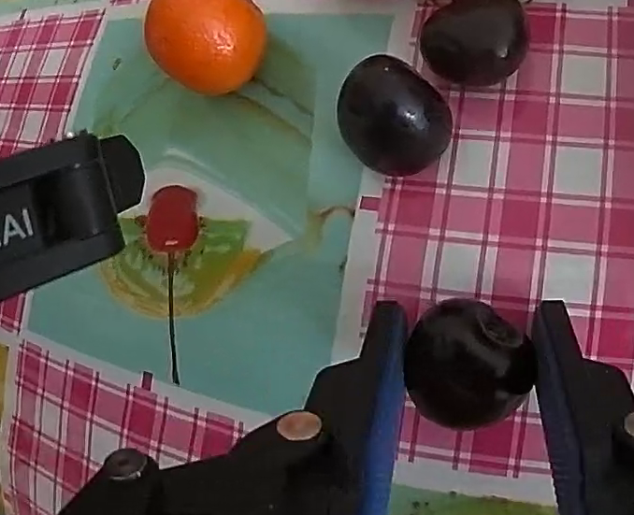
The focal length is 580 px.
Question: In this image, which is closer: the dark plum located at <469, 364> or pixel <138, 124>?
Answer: the dark plum located at <469, 364>

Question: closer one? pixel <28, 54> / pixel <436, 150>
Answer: pixel <436, 150>

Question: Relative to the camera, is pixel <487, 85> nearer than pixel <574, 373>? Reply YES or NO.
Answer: NO

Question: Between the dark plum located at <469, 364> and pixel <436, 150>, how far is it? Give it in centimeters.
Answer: around 5 centimetres

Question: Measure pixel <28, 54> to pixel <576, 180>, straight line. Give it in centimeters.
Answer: around 22 centimetres

